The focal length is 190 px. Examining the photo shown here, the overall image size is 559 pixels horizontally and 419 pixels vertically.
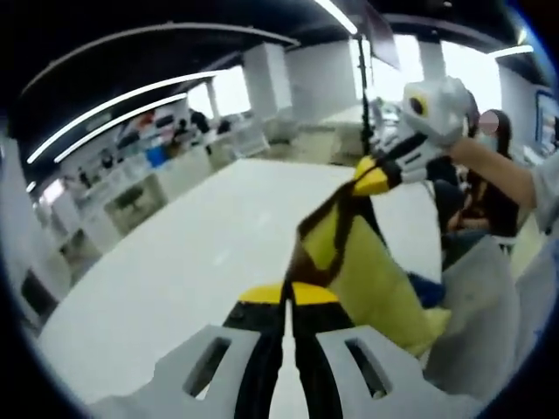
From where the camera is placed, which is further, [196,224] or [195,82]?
[195,82]

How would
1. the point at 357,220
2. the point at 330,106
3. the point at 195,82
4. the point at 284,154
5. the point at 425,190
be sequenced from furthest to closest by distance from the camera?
the point at 195,82, the point at 330,106, the point at 284,154, the point at 425,190, the point at 357,220

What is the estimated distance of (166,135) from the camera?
4.363 m

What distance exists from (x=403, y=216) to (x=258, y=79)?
14.813 ft

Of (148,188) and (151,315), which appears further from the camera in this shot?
(148,188)

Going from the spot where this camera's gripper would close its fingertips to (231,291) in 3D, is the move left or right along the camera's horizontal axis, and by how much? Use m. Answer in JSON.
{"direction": "left", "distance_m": 0.131}

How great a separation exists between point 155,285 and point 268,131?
340.3cm

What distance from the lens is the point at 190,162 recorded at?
7.029 ft

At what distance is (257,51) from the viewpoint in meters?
3.222

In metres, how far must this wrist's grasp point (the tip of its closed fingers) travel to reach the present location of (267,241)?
0.430

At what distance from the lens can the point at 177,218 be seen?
0.738m

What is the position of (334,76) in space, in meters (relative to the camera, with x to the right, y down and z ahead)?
(1.205, -3.225, 3.722)

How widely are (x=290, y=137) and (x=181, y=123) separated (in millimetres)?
2558

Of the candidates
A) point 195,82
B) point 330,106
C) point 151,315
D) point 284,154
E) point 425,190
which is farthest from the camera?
point 195,82

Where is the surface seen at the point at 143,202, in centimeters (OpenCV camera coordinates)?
(-251.3, -5.6, 257.8)

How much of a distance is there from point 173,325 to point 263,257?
1.034ft

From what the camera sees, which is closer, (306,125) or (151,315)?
(151,315)

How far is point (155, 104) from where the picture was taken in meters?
4.427

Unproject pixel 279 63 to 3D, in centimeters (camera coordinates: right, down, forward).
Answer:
(-16.5, -342.4, 352.2)

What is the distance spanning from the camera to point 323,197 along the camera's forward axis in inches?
27.22

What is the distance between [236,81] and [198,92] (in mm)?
1741

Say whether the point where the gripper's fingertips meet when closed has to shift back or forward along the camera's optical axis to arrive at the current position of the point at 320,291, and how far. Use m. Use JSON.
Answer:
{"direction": "back", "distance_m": 0.026}

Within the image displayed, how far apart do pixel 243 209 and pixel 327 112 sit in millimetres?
4609

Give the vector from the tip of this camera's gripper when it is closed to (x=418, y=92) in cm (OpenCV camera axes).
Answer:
(15.7, -18.1, 2.0)

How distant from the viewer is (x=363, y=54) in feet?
2.207

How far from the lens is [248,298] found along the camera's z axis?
3.40 inches

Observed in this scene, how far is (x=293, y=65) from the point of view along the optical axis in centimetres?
399.0
